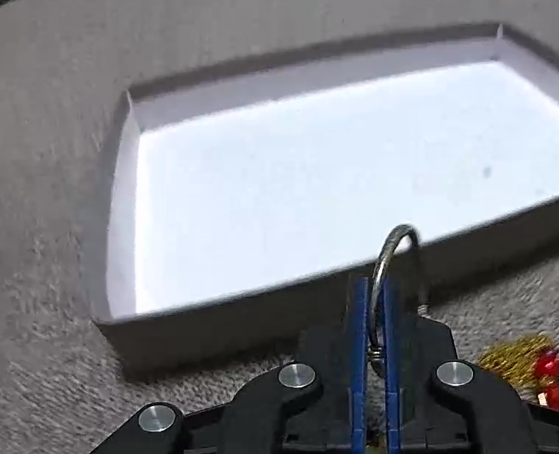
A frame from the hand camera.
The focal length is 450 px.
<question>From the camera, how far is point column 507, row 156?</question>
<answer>about 9.3 in</answer>
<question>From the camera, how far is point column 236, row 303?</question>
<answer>about 5.8 in</answer>
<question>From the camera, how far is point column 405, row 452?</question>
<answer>about 2.6 in</answer>
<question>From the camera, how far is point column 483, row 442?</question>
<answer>about 2.3 in</answer>
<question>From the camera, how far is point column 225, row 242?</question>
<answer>about 8.5 in</answer>
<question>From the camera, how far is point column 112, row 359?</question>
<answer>about 6.8 in</answer>
